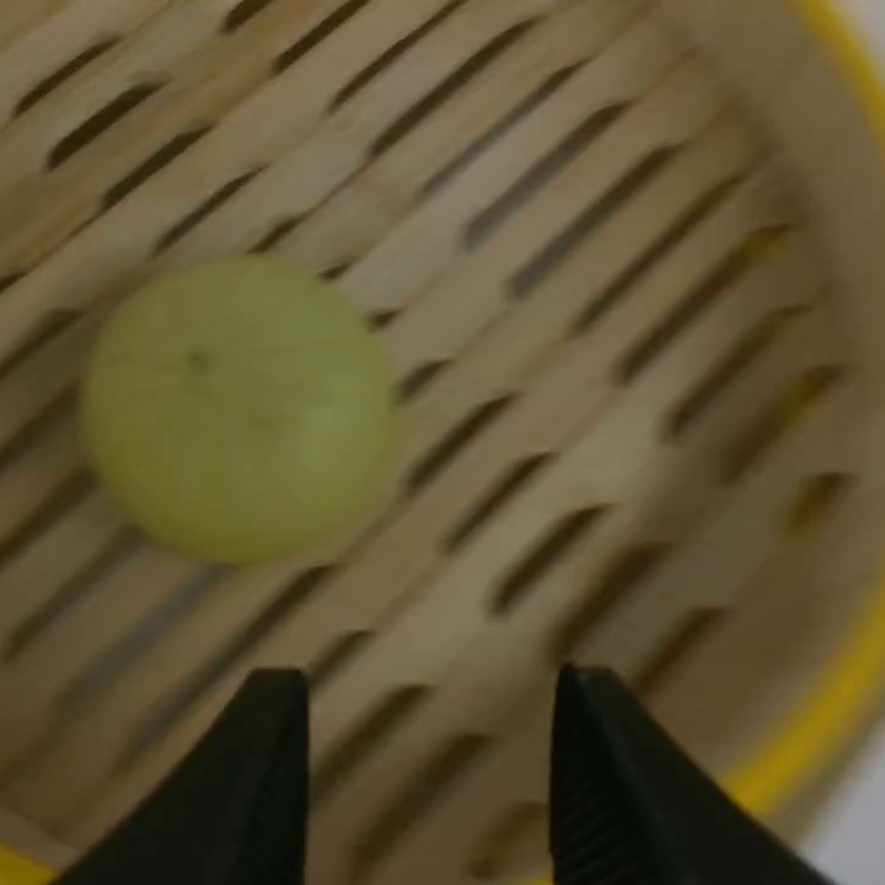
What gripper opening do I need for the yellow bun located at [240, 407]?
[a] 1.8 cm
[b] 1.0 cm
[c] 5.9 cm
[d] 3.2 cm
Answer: [c]
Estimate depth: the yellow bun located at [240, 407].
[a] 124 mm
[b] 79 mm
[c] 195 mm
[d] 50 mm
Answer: [c]
